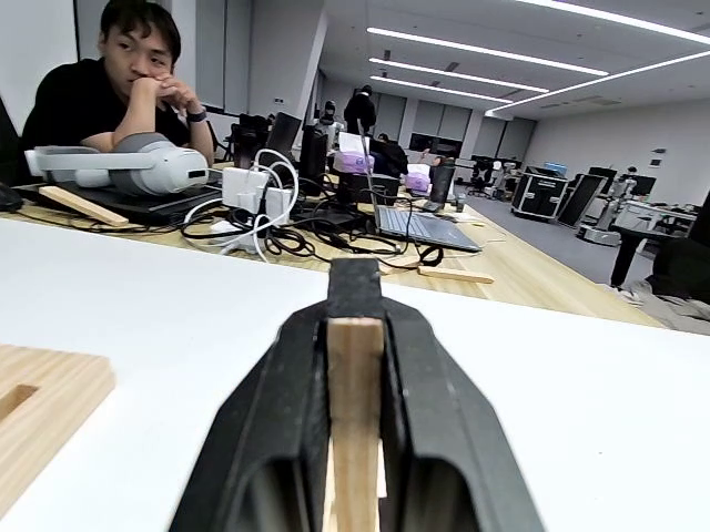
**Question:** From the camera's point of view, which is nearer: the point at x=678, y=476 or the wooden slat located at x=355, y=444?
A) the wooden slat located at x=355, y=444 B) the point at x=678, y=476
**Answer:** A) the wooden slat located at x=355, y=444

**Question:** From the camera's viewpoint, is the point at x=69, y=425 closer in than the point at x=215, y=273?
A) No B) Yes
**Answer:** B) Yes

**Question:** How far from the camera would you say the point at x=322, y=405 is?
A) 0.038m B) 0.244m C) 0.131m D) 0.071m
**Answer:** D) 0.071m

